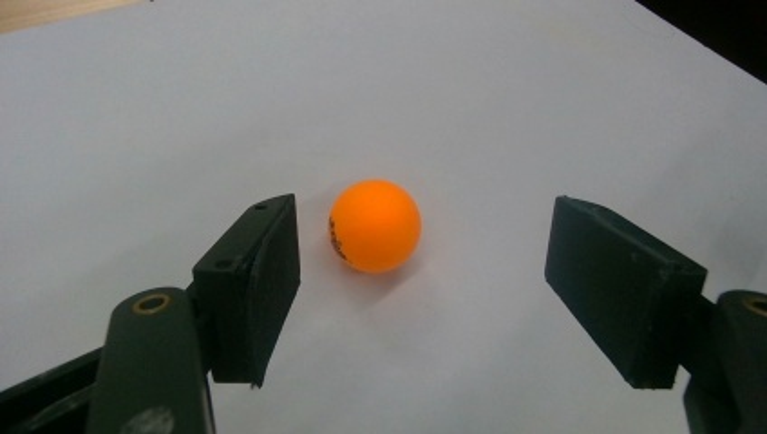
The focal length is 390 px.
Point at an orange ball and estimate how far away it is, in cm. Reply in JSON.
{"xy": [375, 225], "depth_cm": 15.8}
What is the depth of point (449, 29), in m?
0.296
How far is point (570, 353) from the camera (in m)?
0.182
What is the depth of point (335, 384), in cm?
15.5
